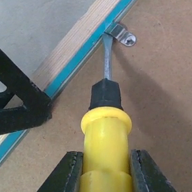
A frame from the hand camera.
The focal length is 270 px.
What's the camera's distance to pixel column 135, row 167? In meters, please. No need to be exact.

0.08

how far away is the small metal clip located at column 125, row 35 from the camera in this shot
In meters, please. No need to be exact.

0.15

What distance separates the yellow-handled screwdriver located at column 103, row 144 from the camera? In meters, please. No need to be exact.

0.09

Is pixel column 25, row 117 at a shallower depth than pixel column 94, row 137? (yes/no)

No

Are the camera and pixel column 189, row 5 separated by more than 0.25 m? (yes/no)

No

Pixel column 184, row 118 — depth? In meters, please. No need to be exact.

0.12

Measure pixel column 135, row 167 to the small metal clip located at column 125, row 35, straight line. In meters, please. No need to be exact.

0.09

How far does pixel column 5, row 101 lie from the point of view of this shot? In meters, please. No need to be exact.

0.15

